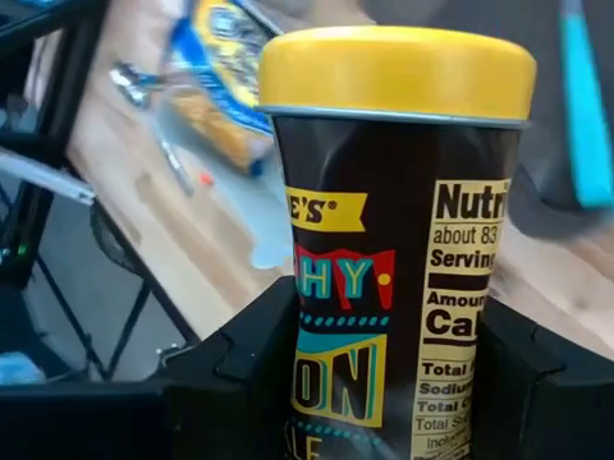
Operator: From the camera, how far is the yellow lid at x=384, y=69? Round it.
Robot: 2 in
